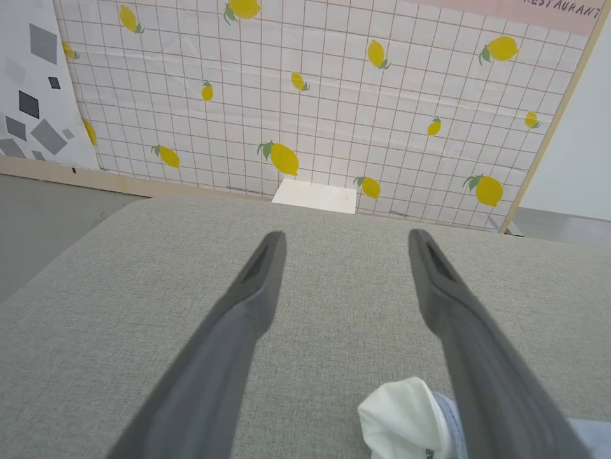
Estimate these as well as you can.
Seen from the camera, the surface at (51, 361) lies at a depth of 228 mm.
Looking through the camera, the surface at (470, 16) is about 624 mm away.
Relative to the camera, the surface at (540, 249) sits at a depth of 367 mm.
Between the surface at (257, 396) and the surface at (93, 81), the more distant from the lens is the surface at (93, 81).
